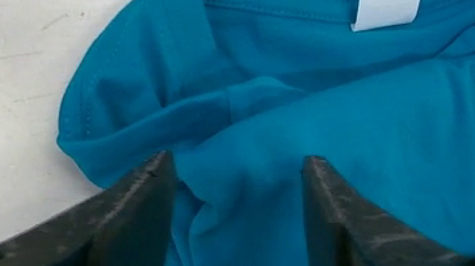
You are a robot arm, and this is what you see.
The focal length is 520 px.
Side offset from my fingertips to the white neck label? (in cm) Right: 5.6 cm
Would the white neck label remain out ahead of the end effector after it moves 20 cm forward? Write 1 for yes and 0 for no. 0
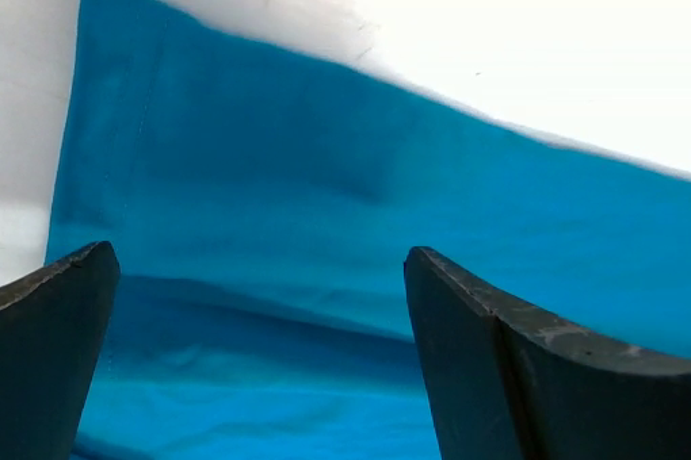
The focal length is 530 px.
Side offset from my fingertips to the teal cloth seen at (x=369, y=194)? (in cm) Right: 3.4 cm
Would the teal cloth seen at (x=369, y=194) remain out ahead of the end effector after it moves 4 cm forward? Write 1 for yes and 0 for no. 0
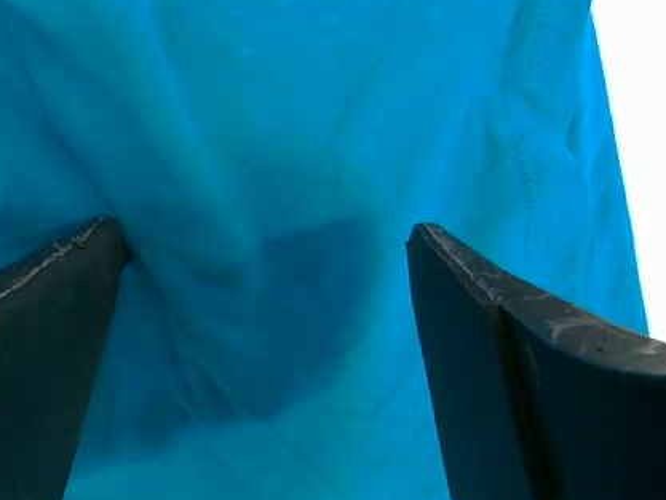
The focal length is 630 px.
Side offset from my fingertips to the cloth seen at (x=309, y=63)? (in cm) Right: 1.2 cm
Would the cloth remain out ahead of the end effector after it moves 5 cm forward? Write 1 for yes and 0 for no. 0
